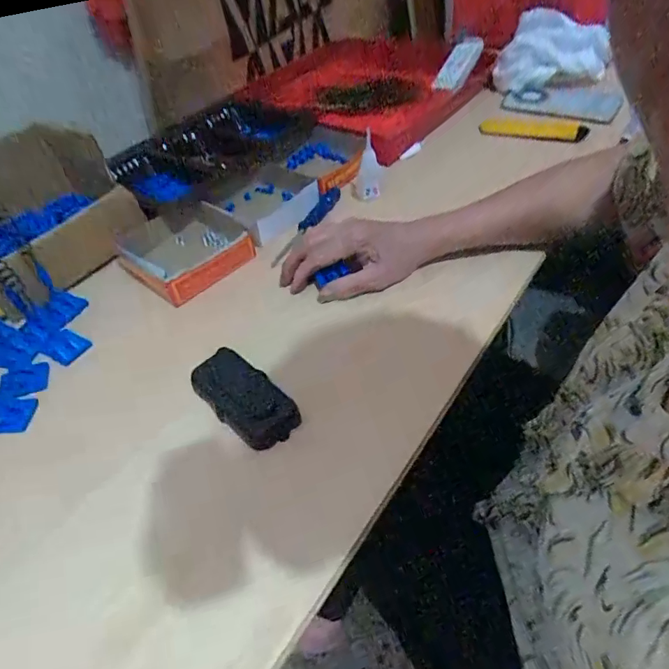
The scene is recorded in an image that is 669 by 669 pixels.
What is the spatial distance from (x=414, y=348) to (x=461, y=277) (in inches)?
3.60

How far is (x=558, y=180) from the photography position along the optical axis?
0.52 meters

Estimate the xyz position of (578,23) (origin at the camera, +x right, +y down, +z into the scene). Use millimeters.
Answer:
(405, -517, 807)

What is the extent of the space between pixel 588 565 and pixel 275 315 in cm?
36.0

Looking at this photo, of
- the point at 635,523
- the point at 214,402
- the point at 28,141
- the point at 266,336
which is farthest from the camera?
the point at 28,141

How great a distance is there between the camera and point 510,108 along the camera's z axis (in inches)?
31.90

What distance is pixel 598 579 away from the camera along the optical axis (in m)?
0.24

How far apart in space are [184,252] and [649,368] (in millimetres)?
499

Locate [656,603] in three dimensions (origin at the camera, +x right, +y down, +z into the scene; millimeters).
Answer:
(129, 107, 194)

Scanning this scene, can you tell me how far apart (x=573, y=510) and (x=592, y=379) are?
3.75 inches

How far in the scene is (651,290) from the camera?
0.34 metres

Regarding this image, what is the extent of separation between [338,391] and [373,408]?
0.05 m

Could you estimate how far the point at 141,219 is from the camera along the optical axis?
1.817 feet

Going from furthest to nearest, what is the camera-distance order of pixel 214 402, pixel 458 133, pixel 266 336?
pixel 458 133, pixel 266 336, pixel 214 402

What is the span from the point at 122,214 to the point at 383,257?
0.964 feet

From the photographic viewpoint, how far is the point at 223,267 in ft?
1.75

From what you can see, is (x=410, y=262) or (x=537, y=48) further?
(x=537, y=48)

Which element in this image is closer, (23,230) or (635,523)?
(635,523)

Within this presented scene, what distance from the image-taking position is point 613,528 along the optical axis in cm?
25.0

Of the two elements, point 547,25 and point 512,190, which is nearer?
point 512,190

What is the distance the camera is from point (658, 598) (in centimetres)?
19.5

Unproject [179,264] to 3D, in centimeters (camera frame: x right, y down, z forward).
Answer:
(-19.4, -8.8, 60.5)

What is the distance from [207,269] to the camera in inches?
20.63
